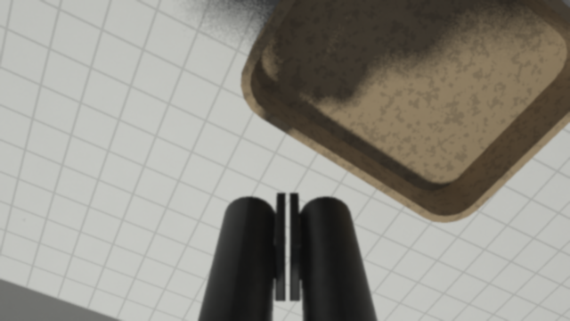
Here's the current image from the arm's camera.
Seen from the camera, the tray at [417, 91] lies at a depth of 0.144 m.
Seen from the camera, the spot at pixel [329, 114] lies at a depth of 0.148 m.
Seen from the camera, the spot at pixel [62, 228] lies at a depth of 0.177 m.
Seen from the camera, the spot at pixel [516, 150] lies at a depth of 0.140 m.
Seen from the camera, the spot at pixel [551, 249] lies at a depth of 0.178 m.
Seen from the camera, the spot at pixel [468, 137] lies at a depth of 0.152 m.
